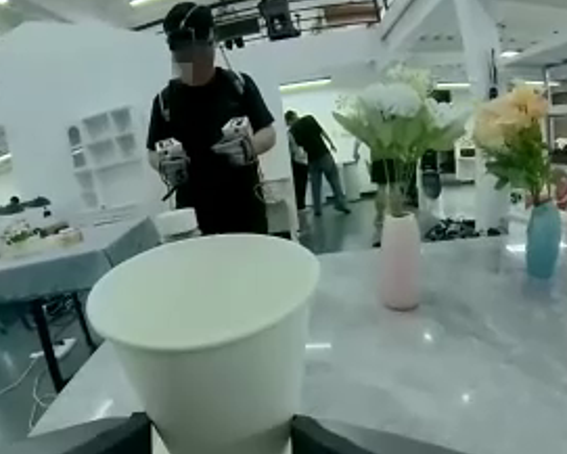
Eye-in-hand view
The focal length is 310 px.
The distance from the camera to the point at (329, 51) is 4.70 m.
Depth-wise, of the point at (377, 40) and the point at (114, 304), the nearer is the point at (114, 304).
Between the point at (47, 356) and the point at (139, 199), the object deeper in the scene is the point at (139, 199).
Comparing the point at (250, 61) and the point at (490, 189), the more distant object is the point at (250, 61).
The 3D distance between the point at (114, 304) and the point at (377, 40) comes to 5.65 m.
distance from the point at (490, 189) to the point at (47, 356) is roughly 3.57 m
